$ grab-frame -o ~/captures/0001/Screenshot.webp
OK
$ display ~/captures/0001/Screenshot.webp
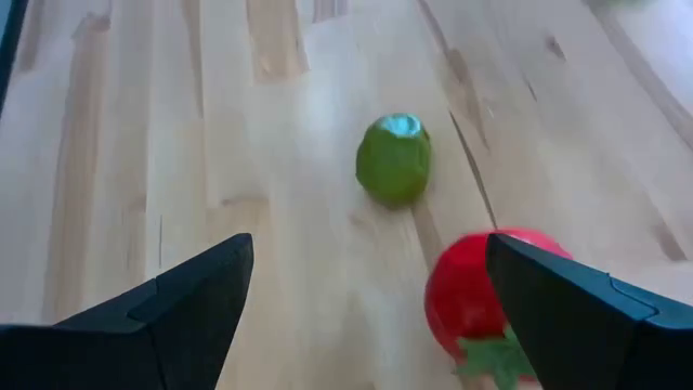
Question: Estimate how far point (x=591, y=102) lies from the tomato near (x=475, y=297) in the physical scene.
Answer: Around 170 mm.

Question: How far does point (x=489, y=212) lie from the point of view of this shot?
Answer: 209 mm or so.

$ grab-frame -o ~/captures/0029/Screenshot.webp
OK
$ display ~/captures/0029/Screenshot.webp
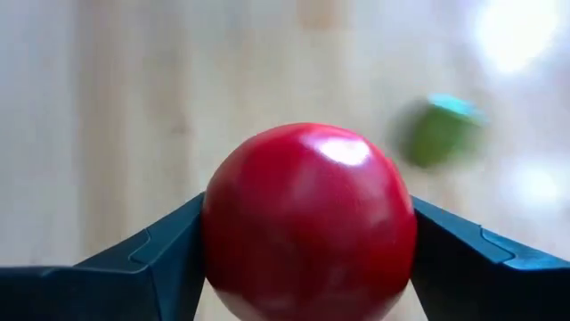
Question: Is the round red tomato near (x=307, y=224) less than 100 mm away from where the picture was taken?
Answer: yes

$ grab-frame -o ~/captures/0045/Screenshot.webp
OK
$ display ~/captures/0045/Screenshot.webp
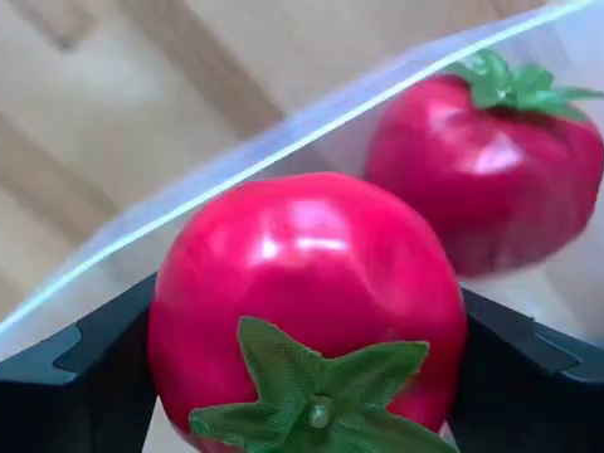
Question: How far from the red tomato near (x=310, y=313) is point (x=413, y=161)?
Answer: 68 mm

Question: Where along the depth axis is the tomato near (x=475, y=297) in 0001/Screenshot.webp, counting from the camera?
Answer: 140 mm from the camera.

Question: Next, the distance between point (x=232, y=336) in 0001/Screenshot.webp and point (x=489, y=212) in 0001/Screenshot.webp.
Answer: ~167 mm

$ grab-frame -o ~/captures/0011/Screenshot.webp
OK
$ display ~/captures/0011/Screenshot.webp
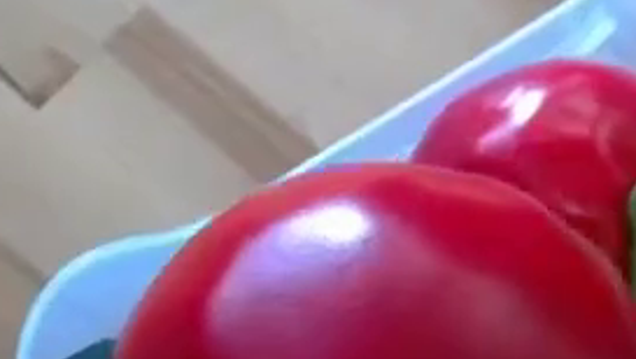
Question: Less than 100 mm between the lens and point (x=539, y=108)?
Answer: no

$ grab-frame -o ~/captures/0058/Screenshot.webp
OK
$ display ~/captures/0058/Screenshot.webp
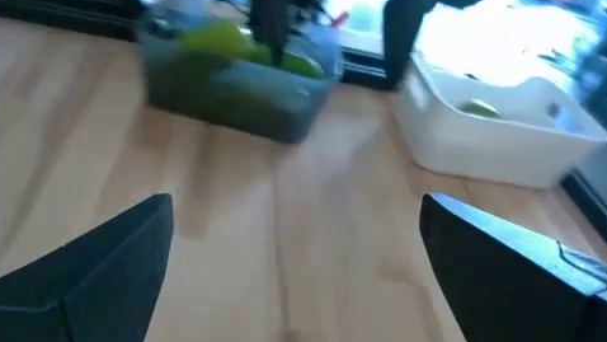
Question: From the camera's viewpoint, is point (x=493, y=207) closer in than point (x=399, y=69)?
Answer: no

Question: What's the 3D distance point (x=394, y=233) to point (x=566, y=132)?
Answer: Approximately 233 mm.

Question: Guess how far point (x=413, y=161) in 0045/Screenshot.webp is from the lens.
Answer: Close to 120 mm.

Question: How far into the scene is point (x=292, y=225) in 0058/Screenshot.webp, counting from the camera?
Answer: That's 352 mm.

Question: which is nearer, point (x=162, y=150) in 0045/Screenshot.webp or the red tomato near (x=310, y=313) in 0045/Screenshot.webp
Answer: The red tomato near (x=310, y=313) in 0045/Screenshot.webp.

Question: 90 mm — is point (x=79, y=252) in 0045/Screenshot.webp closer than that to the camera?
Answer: no

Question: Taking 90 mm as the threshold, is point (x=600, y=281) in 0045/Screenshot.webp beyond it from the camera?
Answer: yes

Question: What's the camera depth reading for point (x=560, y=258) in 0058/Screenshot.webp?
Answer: Estimated at 75 mm.

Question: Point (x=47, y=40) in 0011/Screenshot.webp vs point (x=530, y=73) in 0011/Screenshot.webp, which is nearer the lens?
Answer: Point (x=530, y=73) in 0011/Screenshot.webp is the nearer one.

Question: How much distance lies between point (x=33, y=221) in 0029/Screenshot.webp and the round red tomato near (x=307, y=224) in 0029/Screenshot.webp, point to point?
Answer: The distance is about 201 mm.

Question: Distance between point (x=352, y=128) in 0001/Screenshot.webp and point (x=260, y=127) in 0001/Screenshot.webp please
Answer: My estimate is 68 mm.

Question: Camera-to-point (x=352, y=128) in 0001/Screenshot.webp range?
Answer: It's about 245 mm away.

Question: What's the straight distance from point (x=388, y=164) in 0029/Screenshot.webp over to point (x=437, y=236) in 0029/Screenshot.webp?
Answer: That's roughly 23 mm.

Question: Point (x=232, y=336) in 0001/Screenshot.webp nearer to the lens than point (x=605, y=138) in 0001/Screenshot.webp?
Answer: yes

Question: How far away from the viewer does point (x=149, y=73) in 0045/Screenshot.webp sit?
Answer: Roughly 145 mm from the viewpoint.

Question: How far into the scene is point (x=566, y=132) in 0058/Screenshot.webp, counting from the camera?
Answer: Roughly 459 mm.

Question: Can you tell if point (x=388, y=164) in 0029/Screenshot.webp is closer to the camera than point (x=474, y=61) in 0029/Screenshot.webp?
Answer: yes

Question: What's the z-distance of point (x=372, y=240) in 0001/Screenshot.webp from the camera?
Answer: Point (x=372, y=240) in 0001/Screenshot.webp sits about 213 mm away.

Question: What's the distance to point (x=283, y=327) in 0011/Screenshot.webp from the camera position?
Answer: 76 mm or so.

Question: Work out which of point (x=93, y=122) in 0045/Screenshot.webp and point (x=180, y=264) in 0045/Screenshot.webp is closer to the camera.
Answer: Closer: point (x=180, y=264) in 0045/Screenshot.webp

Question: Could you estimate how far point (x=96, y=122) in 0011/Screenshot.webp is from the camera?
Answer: Around 211 mm.

